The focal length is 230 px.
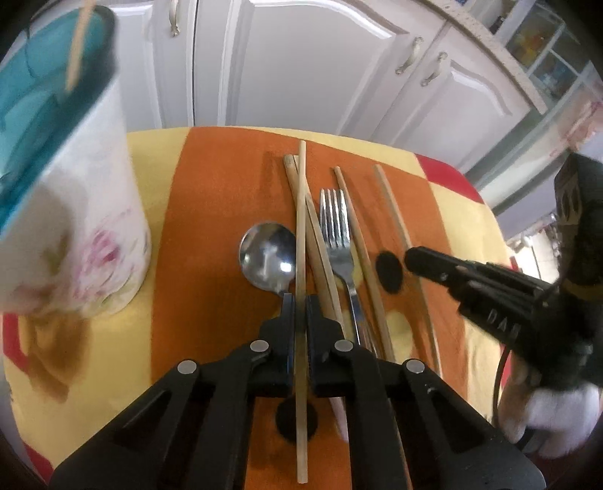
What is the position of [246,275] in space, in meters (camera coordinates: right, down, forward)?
(-0.031, 0.017, 0.136)

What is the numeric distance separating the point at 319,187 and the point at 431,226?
0.124 meters

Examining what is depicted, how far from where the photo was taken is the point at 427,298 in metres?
0.172

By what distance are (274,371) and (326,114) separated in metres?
0.542

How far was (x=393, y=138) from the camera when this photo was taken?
548 mm

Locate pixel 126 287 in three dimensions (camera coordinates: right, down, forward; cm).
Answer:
(-9.4, 2.2, 10.0)

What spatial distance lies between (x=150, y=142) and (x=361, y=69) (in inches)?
16.65

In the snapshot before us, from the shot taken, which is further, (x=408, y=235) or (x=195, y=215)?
(x=408, y=235)

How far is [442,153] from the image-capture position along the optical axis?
1.938ft

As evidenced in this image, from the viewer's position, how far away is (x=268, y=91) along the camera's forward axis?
407 mm

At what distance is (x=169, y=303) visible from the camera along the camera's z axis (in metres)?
0.123

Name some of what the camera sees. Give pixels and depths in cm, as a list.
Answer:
- wooden chopstick (300, 211): 16.1 cm
- spoon (268, 255): 13.3 cm
- fork (336, 230): 16.8 cm

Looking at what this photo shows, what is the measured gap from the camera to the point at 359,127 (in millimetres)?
516

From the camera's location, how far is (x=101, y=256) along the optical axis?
6.6cm

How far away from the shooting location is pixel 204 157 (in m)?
0.170

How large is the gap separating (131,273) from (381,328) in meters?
0.161

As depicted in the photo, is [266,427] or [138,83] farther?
[138,83]

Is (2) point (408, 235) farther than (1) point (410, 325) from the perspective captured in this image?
Yes
